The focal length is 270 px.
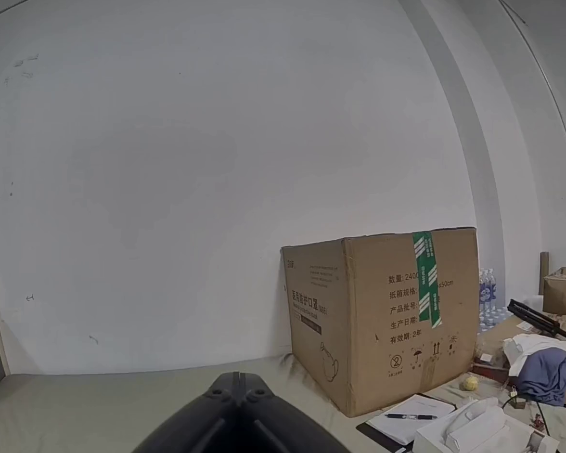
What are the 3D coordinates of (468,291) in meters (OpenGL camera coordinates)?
(0.616, -0.188, -0.763)

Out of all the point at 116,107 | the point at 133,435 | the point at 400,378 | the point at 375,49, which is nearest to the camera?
the point at 133,435

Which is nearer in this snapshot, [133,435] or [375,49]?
[133,435]

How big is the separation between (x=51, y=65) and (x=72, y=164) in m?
0.754

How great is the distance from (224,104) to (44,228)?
1.071 metres

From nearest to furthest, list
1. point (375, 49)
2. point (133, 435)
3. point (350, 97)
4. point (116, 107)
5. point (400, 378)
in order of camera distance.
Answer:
point (133, 435), point (400, 378), point (116, 107), point (350, 97), point (375, 49)

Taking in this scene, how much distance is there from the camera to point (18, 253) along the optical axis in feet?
2.924

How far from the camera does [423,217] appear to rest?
59.97 inches

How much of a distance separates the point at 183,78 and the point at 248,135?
47.3 cm

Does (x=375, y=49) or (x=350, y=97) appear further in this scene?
(x=375, y=49)

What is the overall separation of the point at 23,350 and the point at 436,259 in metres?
1.795

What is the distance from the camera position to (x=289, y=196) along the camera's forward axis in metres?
1.301

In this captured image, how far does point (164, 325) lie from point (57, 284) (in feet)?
1.854

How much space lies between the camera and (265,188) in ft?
4.182

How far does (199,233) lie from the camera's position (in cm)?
116.3

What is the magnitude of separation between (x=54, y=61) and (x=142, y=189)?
3.571 ft

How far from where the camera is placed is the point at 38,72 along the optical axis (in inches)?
39.74

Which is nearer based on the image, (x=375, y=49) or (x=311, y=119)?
(x=311, y=119)

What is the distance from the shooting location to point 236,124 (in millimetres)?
1279

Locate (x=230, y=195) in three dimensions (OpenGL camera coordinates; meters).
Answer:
(-0.236, 0.142, -1.224)

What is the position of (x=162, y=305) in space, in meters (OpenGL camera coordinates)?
(-0.519, -0.342, -1.074)

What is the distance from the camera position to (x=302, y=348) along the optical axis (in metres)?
1.031

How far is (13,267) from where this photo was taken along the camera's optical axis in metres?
0.872
